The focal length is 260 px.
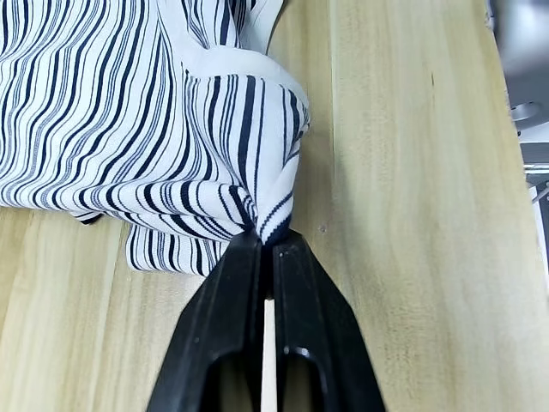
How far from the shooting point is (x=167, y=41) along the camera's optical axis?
0.179 m

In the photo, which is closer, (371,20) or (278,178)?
(278,178)

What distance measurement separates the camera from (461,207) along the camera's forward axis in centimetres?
14.6

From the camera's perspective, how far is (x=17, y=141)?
0.612 feet

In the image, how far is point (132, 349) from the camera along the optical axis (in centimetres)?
16.1

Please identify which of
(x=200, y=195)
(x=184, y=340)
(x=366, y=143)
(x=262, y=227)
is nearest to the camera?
(x=184, y=340)

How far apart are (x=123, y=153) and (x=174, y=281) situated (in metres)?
0.091

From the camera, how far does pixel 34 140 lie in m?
0.184

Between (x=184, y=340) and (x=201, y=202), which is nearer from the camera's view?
(x=184, y=340)

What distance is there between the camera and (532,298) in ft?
0.429

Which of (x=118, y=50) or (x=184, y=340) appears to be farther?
(x=118, y=50)

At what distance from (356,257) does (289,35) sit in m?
0.167

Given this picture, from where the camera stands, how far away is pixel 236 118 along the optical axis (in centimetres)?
10.9

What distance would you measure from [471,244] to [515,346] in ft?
0.174

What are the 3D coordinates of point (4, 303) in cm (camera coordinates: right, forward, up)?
(-19.9, 18.6, -6.1)

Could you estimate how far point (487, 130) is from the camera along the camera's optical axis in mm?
152

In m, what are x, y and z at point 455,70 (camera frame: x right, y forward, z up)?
(0.113, 0.164, 0.095)

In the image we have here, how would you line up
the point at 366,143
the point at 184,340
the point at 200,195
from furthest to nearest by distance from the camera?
the point at 366,143 → the point at 200,195 → the point at 184,340

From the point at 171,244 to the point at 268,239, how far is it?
0.092m

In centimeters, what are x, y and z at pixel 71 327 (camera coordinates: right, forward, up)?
(-13.6, 17.2, -7.1)

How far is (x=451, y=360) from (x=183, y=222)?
0.156m

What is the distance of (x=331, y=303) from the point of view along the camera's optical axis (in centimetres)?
6.1

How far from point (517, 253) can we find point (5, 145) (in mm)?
339
